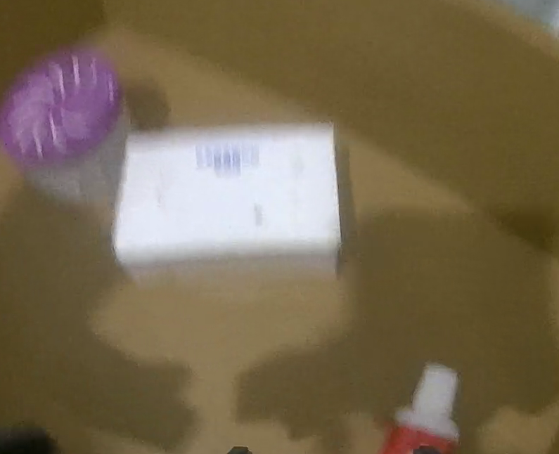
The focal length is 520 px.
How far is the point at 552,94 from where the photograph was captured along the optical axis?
17.9 centimetres

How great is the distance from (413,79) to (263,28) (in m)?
0.08

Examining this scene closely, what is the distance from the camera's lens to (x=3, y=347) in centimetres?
23.9

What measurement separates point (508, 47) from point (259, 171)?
11.7cm

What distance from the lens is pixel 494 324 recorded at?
23.1 cm

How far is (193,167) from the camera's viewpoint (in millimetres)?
231

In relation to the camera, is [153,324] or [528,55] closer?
[528,55]

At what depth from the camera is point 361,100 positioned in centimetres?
25.4

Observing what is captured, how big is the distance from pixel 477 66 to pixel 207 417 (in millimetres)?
193

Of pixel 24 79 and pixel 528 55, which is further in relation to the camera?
pixel 24 79

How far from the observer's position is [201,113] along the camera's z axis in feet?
0.95

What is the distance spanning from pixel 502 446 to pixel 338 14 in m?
0.21

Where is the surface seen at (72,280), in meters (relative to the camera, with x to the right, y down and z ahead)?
(-0.110, 0.024, 0.256)

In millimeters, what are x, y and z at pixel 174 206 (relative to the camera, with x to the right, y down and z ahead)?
(-46, -10, 221)

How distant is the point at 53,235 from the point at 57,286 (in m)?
0.03

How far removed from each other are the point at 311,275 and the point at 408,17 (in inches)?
4.98

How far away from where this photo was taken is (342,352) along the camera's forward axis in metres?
0.23

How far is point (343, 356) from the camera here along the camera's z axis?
0.750 ft

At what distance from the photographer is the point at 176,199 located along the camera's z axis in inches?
8.79

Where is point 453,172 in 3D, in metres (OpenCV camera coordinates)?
(0.088, -0.030, 0.251)
